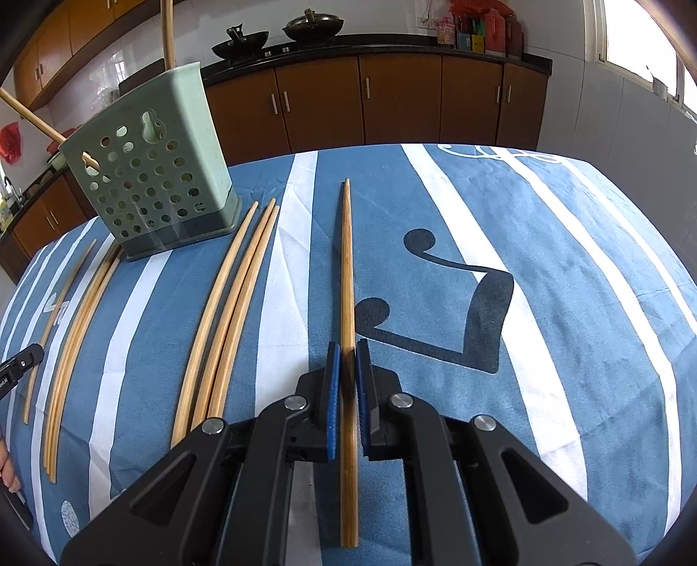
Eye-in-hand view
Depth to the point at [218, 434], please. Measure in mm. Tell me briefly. The point at [218, 434] sits 62 millimetres from the camera.
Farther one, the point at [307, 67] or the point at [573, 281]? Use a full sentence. Of the pair the point at [307, 67] and the point at [573, 281], the one farther out is the point at [307, 67].
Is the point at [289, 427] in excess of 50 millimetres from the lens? Yes
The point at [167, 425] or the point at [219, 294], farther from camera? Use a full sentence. From the camera's viewpoint, the farther of the point at [167, 425] and the point at [219, 294] is the point at [219, 294].
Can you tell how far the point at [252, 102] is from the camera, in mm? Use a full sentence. From the lens, the point at [252, 102] is about 962 millimetres away.
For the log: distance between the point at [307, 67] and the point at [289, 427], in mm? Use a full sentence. Measured point to point, the point at [307, 67] and the point at [289, 427] are 1281 millimetres apart.
